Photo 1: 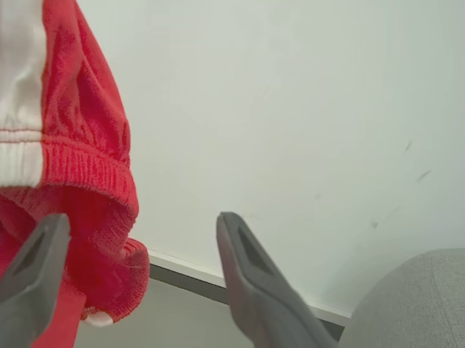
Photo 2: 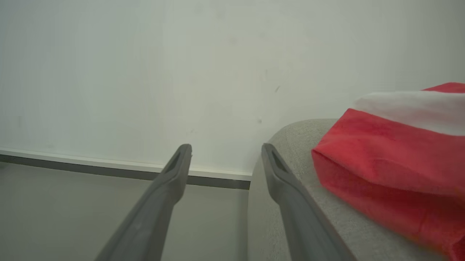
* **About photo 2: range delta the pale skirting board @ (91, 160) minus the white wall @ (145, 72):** 5.3 inches.
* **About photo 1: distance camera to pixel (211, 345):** 25.0 inches.
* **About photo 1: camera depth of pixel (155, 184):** 26.1 inches.
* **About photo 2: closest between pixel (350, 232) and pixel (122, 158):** Pixel (350, 232).
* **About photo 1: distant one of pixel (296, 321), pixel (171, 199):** Pixel (171, 199).
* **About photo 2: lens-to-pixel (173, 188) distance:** 3.3 inches.
